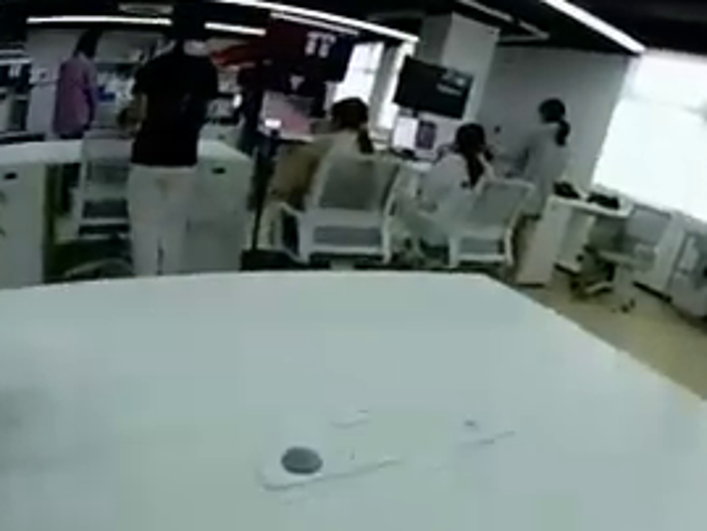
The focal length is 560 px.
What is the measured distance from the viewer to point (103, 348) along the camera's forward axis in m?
0.693

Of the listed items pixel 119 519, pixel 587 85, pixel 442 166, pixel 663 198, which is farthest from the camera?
pixel 587 85

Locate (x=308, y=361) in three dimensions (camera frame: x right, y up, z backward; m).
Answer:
(-0.059, -0.121, -0.722)

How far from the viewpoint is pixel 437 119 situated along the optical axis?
3.931 m

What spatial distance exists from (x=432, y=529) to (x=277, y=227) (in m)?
2.639

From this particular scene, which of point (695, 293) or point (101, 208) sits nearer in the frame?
point (101, 208)

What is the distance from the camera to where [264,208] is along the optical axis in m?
3.371

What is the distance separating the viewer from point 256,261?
11.300ft

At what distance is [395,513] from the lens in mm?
445

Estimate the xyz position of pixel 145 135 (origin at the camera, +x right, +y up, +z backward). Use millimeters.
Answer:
(-1054, 673, -2585)

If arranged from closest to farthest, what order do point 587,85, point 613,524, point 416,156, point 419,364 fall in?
point 613,524, point 419,364, point 416,156, point 587,85

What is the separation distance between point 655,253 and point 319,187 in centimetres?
346.7

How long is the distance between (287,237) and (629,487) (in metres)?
2.495

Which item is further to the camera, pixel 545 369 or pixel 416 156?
pixel 416 156

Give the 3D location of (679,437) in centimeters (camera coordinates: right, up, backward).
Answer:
(44.1, -22.7, -63.9)

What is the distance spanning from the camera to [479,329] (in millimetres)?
936

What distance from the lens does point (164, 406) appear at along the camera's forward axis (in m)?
0.574

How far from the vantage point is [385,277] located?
115.8cm

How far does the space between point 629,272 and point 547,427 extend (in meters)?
4.365

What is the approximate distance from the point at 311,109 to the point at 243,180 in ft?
2.428

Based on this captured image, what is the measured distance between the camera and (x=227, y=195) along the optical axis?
3.128 meters

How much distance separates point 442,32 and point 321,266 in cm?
485.9

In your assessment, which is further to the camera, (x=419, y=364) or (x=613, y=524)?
(x=419, y=364)
